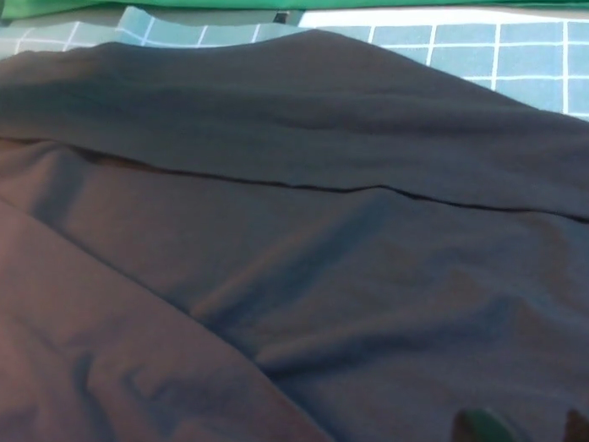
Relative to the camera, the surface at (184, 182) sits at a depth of 54 centimeters.
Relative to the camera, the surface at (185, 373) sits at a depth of 42 centimeters.
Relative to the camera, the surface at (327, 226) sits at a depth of 47 centimeters.
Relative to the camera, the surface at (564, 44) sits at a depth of 56 centimeters.
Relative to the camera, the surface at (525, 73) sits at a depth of 55 centimeters.
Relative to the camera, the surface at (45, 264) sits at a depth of 50 centimeters.
